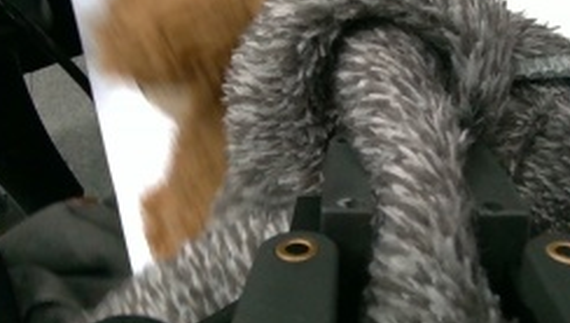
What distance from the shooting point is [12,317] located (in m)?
0.350

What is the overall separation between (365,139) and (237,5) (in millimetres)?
129

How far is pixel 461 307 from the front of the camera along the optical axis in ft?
0.216

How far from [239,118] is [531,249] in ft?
0.195

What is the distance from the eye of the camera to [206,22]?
196 millimetres

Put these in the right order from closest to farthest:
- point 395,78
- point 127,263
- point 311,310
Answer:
point 311,310, point 395,78, point 127,263

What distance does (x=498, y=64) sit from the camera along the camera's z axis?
0.300 feet

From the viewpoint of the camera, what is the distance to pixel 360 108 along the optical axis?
8.8 cm

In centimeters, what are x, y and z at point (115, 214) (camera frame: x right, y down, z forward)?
(-14.3, 4.4, 46.1)

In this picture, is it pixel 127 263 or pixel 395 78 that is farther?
pixel 127 263

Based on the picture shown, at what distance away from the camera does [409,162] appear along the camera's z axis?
3.10 inches

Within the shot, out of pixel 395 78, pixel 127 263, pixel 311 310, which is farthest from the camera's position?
pixel 127 263

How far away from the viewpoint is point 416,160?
7.9 cm

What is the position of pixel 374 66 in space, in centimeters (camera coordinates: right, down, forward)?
(1.6, -1.7, 8.8)

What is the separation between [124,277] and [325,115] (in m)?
0.377

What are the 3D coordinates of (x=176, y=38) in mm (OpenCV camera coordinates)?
(-41, -47, 197)

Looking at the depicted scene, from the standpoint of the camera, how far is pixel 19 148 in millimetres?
572

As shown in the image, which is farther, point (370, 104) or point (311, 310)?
point (370, 104)

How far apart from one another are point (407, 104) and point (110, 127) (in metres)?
0.336

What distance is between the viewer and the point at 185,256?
0.096 metres

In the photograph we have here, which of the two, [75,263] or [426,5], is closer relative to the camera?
[426,5]

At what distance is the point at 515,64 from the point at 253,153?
5.8 centimetres
